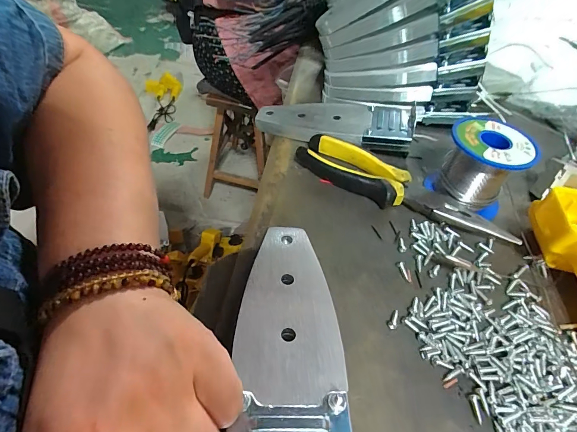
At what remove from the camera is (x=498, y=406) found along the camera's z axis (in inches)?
7.49

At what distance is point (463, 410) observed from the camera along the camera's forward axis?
0.190 metres

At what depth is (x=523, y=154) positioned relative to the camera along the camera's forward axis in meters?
0.258

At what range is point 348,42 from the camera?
0.350 metres

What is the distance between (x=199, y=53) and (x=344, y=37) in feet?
2.076

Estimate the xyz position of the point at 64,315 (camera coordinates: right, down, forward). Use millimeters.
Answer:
(-105, 47, 157)

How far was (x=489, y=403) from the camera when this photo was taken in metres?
0.191

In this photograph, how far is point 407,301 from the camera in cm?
23.2

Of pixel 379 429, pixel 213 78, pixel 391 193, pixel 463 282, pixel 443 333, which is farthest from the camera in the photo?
pixel 213 78

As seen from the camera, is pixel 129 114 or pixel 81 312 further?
pixel 129 114

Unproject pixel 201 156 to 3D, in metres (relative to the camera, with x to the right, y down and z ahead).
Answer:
(-0.374, -0.258, 1.444)

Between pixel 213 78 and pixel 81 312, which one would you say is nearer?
pixel 81 312

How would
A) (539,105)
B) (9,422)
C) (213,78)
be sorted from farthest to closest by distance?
1. (213,78)
2. (539,105)
3. (9,422)

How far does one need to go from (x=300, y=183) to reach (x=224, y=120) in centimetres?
84.1

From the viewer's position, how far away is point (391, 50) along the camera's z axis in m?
0.345

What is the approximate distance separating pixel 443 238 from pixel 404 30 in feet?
0.697

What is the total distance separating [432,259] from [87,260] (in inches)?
9.04

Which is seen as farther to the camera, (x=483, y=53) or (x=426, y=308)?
(x=483, y=53)

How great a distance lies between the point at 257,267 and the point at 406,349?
108 millimetres

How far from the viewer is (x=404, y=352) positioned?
21.0cm

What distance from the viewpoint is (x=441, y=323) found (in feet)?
0.725

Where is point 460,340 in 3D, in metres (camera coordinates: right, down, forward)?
(0.110, 0.080, 0.214)

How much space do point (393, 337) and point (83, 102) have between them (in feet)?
0.867
